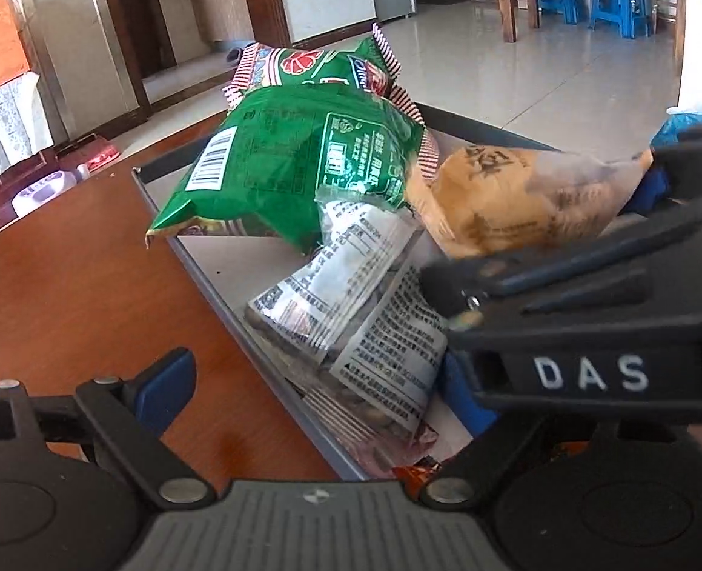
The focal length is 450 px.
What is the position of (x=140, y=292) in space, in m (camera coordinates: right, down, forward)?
(-0.113, 0.005, 0.224)

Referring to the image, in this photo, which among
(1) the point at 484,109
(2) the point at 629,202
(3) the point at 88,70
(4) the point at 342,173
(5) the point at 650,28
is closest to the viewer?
(2) the point at 629,202

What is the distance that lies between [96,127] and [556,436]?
91.42 inches

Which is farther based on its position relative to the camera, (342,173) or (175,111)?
(175,111)

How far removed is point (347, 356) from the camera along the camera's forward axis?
12.2 centimetres

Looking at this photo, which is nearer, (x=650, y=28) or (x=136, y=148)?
(x=136, y=148)

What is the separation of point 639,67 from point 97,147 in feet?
8.863

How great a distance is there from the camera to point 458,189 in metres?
0.129

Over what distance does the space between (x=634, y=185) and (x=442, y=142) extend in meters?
0.186

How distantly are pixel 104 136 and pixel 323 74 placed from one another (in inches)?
83.31

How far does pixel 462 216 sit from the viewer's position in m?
0.128

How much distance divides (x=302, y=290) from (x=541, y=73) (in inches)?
81.93

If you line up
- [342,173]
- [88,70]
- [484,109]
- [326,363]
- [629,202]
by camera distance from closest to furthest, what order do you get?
[326,363], [629,202], [342,173], [484,109], [88,70]

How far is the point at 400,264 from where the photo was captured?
13.1 cm

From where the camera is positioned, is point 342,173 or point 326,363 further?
point 342,173

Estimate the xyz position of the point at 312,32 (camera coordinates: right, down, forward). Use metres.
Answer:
(-0.225, -1.628, 2.571)

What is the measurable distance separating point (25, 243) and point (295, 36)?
2692 mm

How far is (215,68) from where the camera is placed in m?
2.647

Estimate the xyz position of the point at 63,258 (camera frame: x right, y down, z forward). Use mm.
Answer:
(-196, -15, 262)

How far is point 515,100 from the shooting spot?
152.0 centimetres

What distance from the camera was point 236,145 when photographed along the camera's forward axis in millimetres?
178

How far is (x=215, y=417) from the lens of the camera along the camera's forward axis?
0.532 ft

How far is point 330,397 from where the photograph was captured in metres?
0.123
